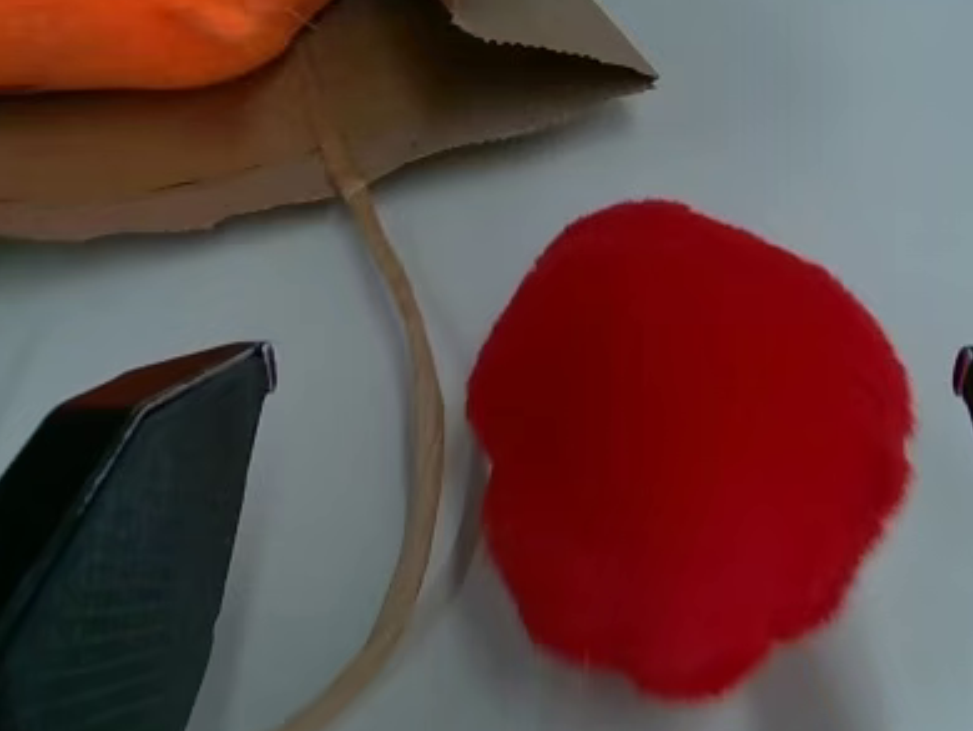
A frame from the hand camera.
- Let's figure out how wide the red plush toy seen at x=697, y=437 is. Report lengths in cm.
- About 5.3 cm, judging by the image.
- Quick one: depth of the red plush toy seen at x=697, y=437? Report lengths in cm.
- It's 10.9 cm away.
